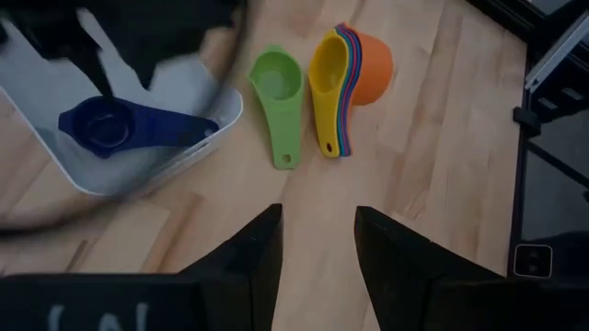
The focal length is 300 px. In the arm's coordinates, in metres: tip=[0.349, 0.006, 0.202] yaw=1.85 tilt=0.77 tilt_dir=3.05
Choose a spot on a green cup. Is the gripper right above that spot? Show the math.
Green cup: pixel (275, 87)
Going straight down, the gripper lands at: (238, 257)
Offset right in the image ≈ 0.026 m
Offset up in the image ≈ 0.185 m
Image right, in the arm's axes = (cos(yaw), sin(yaw)) = (cos(1.85), sin(1.85)) = (-0.276, 0.961)
Image up, in the arm's axes = (-sin(yaw), cos(yaw)) = (-0.961, -0.276)
Move = offset right * image right + offset up * image up = 0.026 * (-0.276, 0.961) + 0.185 * (-0.961, -0.276) = (-0.185, -0.026) m
Goal = tip + move = (0.349, 0.006) + (-0.185, -0.026) = (0.164, -0.020) m
Distance to move = sqrt((-0.185)^2 + (-0.026)^2) = 0.187 m
Lined up (within 0.02 m)? 0.187 >= 0.02, so no
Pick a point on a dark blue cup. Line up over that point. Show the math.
Dark blue cup: pixel (121, 124)
Going straight down, the gripper lands at: (238, 257)
Offset right in the image ≈ -0.117 m
Offset up in the image ≈ 0.110 m
Image right, in the arm's axes = (cos(yaw), sin(yaw)) = (cos(1.85), sin(1.85)) = (-0.276, 0.961)
Image up, in the arm's axes = (-sin(yaw), cos(yaw)) = (-0.961, -0.276)
Move = offset right * image right + offset up * image up = -0.117 * (-0.276, 0.961) + 0.110 * (-0.961, -0.276) = (-0.073, -0.143) m
Goal = tip + move = (0.349, 0.006) + (-0.073, -0.143) = (0.276, -0.137) m
Distance to move = sqrt((-0.073)^2 + (-0.143)^2) = 0.161 m
Lined up already (within 0.02 m)? 0.161 >= 0.02, so no
